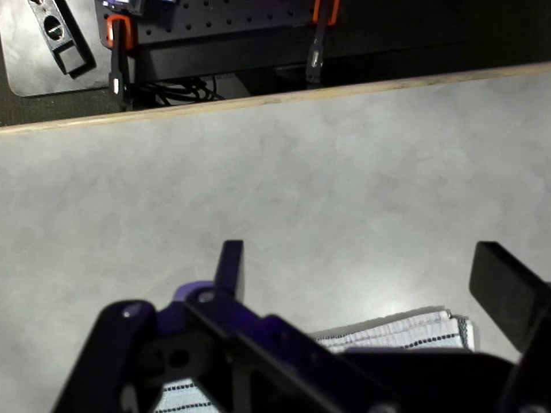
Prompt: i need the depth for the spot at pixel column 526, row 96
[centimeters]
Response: I'd say 49.0 cm.

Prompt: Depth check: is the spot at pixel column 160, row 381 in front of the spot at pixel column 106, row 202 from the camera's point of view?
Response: Yes.

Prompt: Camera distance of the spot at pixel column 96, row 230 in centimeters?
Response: The depth is 54.8 cm.

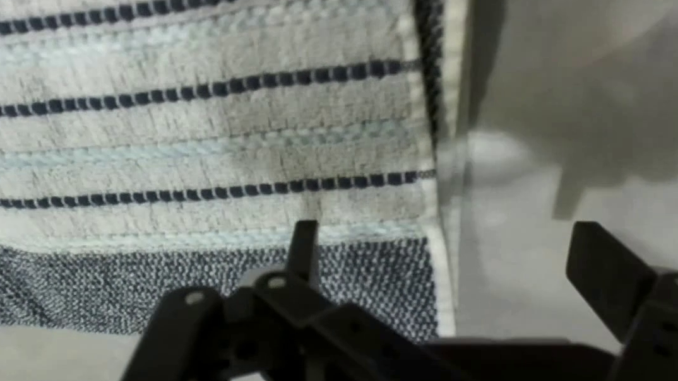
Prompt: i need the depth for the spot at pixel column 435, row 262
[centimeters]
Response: I'd say 17.9 cm.

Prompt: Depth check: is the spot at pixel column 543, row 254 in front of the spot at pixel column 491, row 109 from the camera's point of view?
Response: No.

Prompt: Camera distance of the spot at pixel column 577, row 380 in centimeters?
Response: The depth is 8.4 cm.

